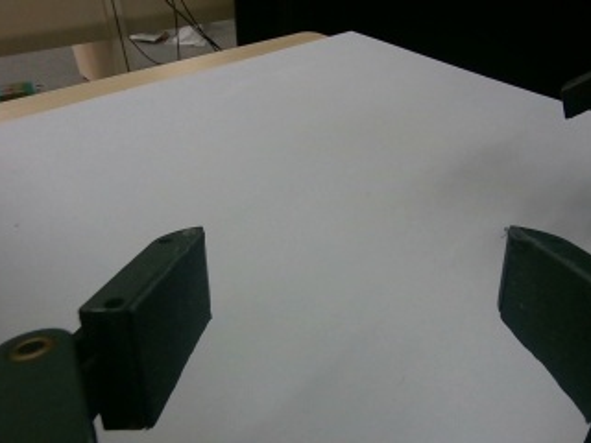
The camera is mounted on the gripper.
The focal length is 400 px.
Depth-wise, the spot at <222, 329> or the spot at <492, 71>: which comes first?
spot at <222, 329>
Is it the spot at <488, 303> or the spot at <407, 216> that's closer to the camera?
spot at <488, 303>
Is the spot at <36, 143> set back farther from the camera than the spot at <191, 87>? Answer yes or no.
no
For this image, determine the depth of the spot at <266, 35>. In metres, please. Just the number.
1.460
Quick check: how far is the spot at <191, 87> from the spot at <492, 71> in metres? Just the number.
0.806
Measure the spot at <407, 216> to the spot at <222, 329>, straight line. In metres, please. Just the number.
0.167
